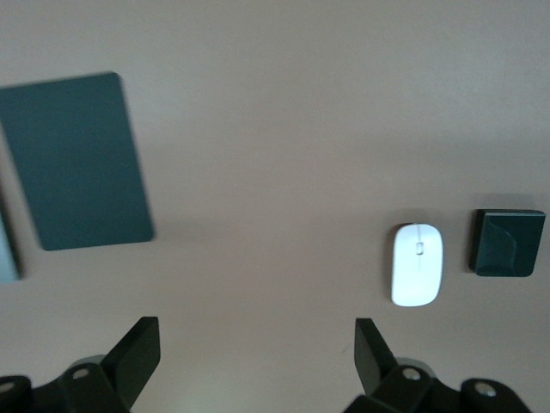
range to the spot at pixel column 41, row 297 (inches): 18.3
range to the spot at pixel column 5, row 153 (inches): 16.2
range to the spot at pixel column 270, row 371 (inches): 19.0
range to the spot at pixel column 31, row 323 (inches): 18.8
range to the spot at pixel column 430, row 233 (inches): 15.5
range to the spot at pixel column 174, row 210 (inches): 16.6
